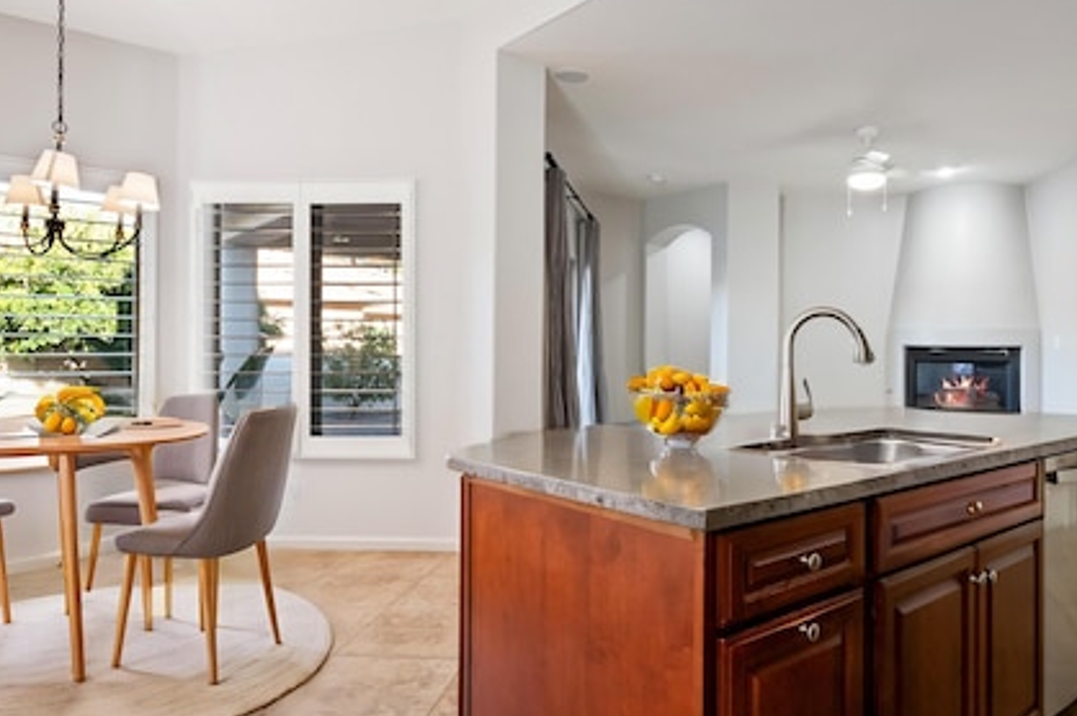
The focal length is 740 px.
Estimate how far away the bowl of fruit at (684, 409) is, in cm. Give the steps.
Edge pixels: (627, 389), (729, 389)
Real size ≈ 25.2 cm
Size in pixels = 729 - 627 = 102 px
Distance from the camera = focal length * real size / size in pixels = 740 * 25.2 / 102 = 182.8 cm
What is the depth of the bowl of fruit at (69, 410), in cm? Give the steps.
Edge pixels: (33, 410), (106, 410)
Real size ≈ 27.5 cm
Size in pixels = 106 - 33 = 73 px
Distance from the camera = focal length * real size / size in pixels = 740 * 27.5 / 73 = 278.8 cm
